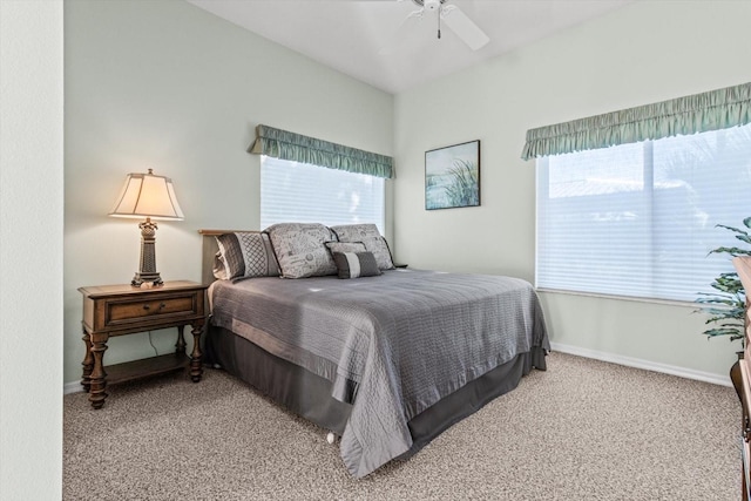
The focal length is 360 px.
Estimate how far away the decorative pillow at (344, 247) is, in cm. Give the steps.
Edge pixels: (326, 248), (365, 245)
Physical size ≈ 32.7 cm
Apparent size = sqrt((365 - 326)^2 + (248 - 245)^2) = 39 px
Distance = focal length * physical size / apparent size = 360 * 32.7 / 39 = 301.8 cm
